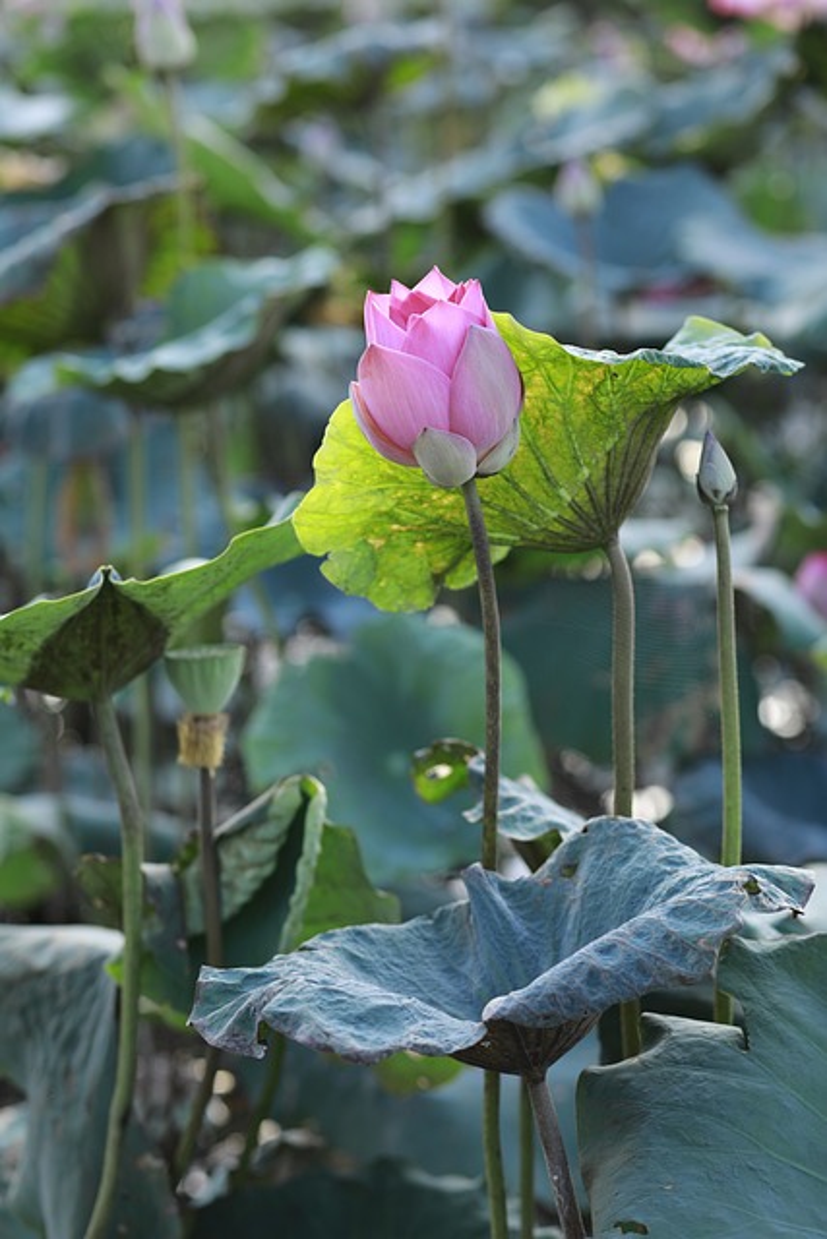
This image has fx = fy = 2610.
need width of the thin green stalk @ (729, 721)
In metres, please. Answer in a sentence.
I'd estimate 0.01 m.
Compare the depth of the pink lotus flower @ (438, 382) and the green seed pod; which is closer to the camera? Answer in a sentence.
The closer one is the pink lotus flower.
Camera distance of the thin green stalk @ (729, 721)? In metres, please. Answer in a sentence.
I'd estimate 1.63 m.
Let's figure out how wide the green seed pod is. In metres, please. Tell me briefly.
Something like 0.05 m.
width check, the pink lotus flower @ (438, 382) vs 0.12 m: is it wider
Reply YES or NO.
NO
